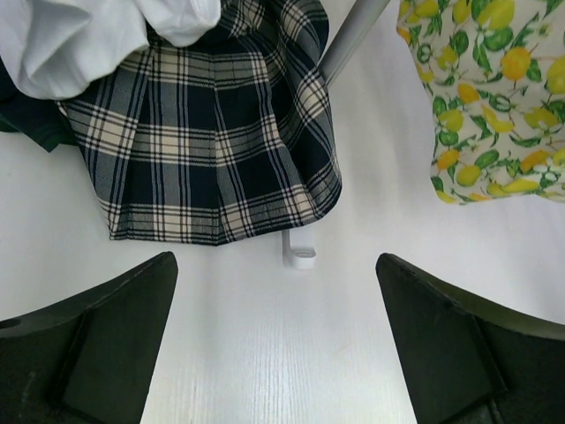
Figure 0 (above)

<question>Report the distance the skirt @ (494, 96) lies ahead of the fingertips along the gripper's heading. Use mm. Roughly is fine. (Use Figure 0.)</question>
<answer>165</answer>
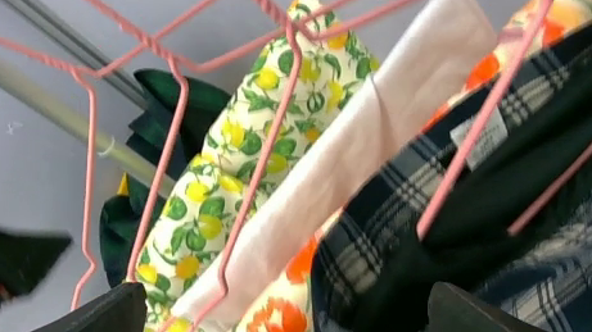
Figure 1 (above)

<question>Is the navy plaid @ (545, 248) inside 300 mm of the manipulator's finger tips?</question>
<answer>yes</answer>
